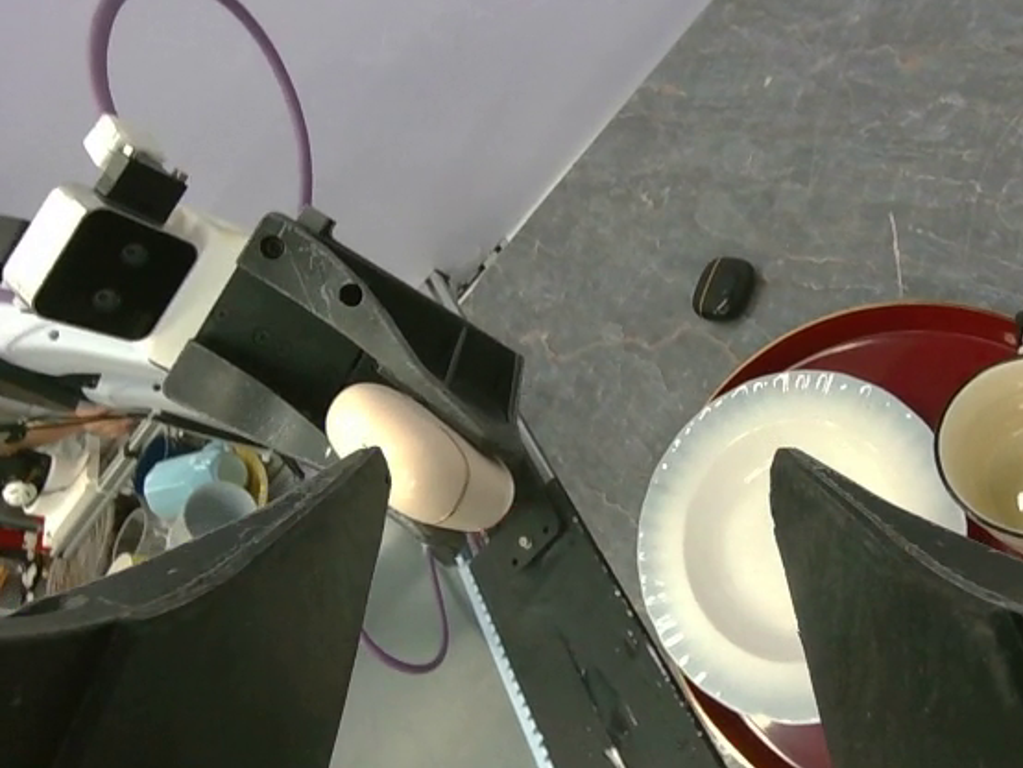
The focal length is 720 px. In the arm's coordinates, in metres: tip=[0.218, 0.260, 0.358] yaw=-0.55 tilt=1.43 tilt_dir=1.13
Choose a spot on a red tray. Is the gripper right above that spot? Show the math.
Red tray: pixel (916, 351)
Going straight down, the gripper lands at: (967, 657)
Offset right in the picture ≈ 0.017 m (measured in the arm's xy plane; from this camera angle, the point appears left of the landing spot)
Offset up in the picture ≈ 0.182 m
Picture right, in the arm's axes = (cos(yaw), sin(yaw)) = (cos(-0.55), sin(-0.55)) = (0.853, -0.523)
Picture up, in the arm's axes = (-sin(yaw), cos(yaw)) = (0.523, 0.853)
Move = offset right × picture right + offset up × picture up = 0.017 × (0.853, -0.523) + 0.182 × (0.523, 0.853) = (0.110, 0.146) m
Goal = tip + move = (0.218, 0.260) + (0.110, 0.146) = (0.328, 0.406) m
Distance to move = √(0.110² + 0.146²) = 0.183 m
Lined up (within 0.02 m)? 0.183 ≥ 0.02, so no
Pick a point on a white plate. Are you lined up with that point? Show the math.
White plate: pixel (711, 569)
Going straight down, the gripper lands at: (967, 657)
Offset right in the picture ≈ -0.135 m
Offset up in the picture ≈ 0.065 m
Picture right, in the arm's axes = (cos(yaw), sin(yaw)) = (cos(-0.55), sin(-0.55)) = (0.853, -0.523)
Picture up, in the arm's axes = (-sin(yaw), cos(yaw)) = (0.523, 0.853)
Move = offset right × picture right + offset up × picture up = -0.135 × (0.853, -0.523) + 0.065 × (0.523, 0.853) = (-0.081, 0.126) m
Goal = tip + move = (0.218, 0.260) + (-0.081, 0.126) = (0.137, 0.386) m
Distance to move = √((-0.081)² + 0.126²) = 0.150 m
Lined up (within 0.02 m)? 0.150 ≥ 0.02, so no
